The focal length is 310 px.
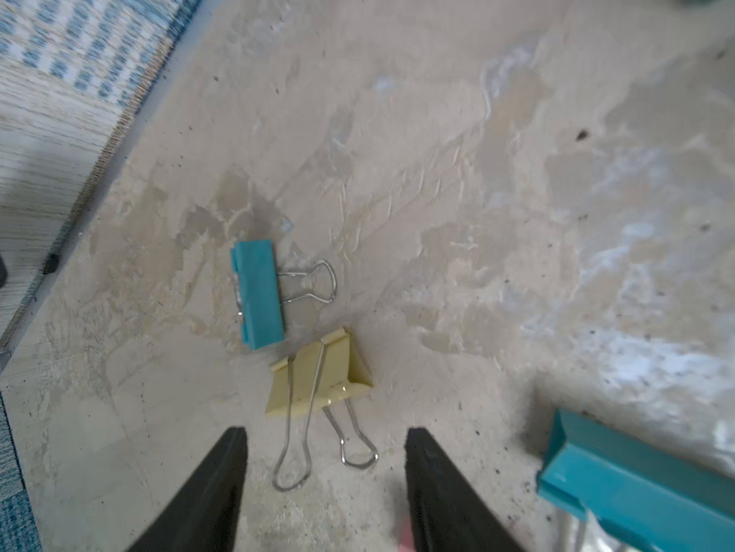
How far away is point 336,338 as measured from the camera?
0.15 m

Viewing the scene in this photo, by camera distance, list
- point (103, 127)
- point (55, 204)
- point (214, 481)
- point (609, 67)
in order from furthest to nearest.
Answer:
point (55, 204) → point (103, 127) → point (609, 67) → point (214, 481)

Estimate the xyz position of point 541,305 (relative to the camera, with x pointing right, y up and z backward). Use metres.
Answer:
(0.062, -0.010, -0.121)

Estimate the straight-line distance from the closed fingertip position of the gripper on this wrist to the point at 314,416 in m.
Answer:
0.07

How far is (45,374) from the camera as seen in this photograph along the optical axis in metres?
0.28

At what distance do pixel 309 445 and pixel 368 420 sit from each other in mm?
39

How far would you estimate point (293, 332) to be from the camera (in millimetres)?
160

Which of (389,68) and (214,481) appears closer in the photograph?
(214,481)

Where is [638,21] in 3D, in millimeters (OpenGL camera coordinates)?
(84, 75, -107)

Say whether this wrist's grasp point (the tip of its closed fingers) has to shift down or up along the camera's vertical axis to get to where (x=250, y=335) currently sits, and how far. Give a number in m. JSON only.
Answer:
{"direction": "up", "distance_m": 0.020}

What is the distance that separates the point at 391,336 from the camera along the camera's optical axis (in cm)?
14.2

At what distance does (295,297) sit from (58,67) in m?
0.21

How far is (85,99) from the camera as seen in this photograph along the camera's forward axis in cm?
19.2

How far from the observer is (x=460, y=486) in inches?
3.00

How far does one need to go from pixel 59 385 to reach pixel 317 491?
29.3 centimetres

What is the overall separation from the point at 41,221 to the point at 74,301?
2.94 inches

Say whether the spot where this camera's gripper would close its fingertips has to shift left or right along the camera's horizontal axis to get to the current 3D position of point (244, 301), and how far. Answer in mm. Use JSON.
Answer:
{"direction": "left", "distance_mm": 50}

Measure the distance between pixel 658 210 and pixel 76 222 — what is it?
1.216ft

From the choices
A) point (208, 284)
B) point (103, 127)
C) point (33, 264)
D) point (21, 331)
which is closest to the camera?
point (208, 284)

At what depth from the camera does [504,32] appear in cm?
11.9

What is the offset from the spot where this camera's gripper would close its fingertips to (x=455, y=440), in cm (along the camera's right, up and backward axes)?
(4.8, -1.5, -3.9)

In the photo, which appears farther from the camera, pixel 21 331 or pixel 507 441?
pixel 21 331

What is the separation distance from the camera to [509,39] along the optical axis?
0.388 feet

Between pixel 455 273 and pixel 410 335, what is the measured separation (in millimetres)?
31

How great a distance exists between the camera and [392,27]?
0.13 m

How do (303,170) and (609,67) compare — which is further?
(303,170)

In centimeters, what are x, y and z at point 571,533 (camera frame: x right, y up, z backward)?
(7.2, -8.6, -12.3)
